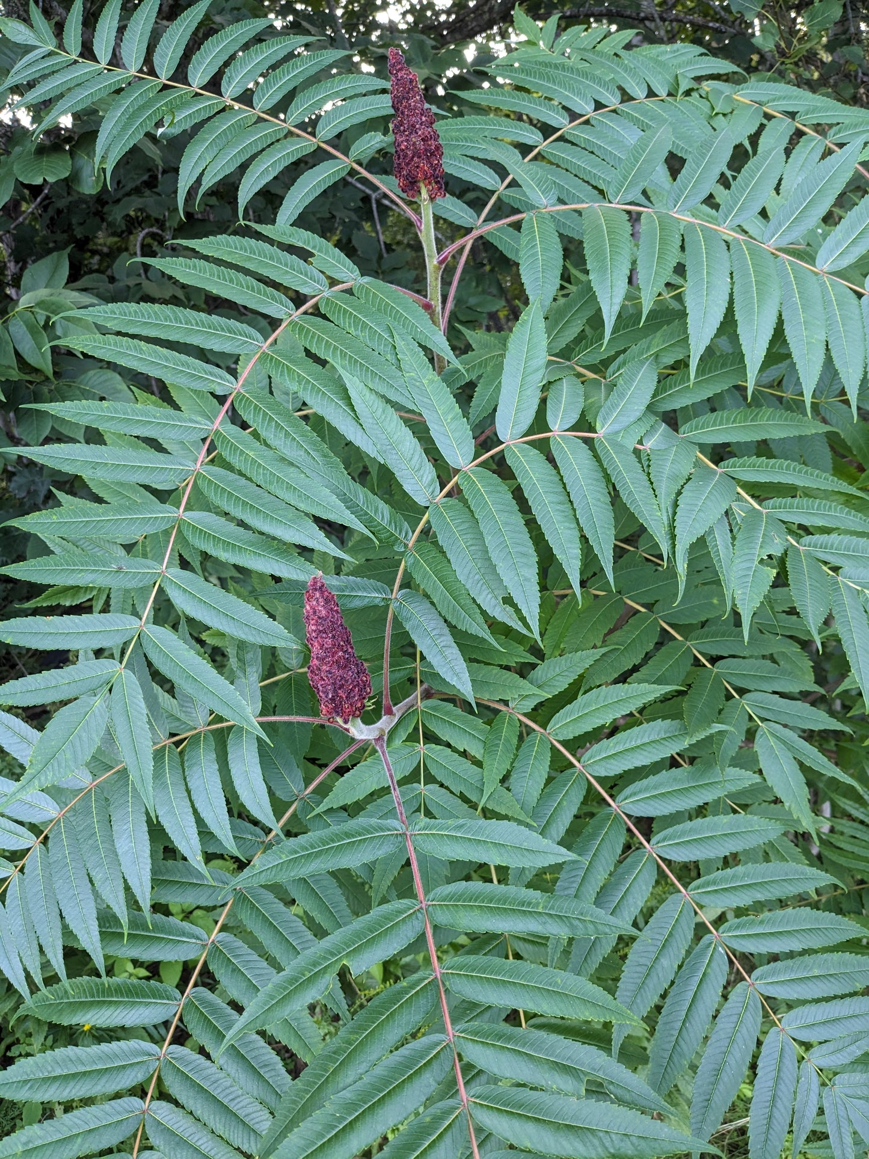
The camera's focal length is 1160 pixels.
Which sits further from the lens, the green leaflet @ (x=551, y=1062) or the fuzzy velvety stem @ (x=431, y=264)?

The fuzzy velvety stem, it's more distant.

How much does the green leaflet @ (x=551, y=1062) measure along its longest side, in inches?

4.9 inches.

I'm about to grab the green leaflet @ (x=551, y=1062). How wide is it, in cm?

Around 2.8 centimeters, I'd say.

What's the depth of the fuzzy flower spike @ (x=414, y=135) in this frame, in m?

0.893 meters, roughly.

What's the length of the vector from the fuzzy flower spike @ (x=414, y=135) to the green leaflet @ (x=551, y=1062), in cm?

It comes to 66.5 centimeters.

